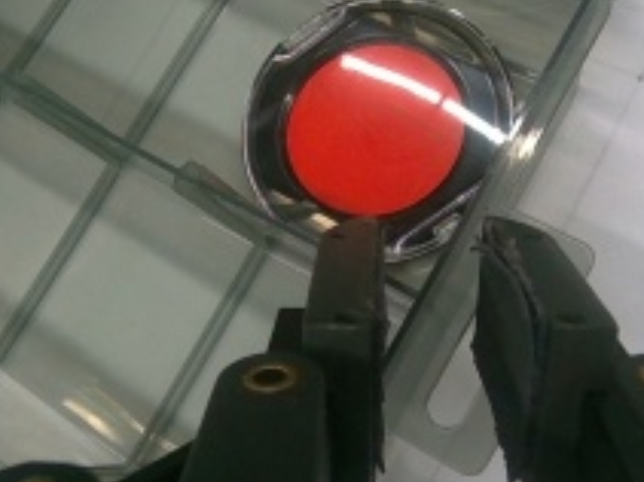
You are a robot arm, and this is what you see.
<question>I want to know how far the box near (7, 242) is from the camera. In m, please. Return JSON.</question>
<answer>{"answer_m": 0.181}</answer>
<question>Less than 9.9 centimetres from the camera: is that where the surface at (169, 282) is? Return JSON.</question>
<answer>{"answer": false}</answer>
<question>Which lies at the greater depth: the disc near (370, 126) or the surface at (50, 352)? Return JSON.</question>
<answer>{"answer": "surface at (50, 352)"}</answer>
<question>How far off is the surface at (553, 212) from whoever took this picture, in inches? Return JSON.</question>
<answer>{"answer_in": 5.5}</answer>
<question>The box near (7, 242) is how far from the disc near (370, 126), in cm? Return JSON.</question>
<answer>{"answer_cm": 10.3}</answer>
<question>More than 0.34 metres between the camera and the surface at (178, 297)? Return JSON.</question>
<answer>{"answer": false}</answer>
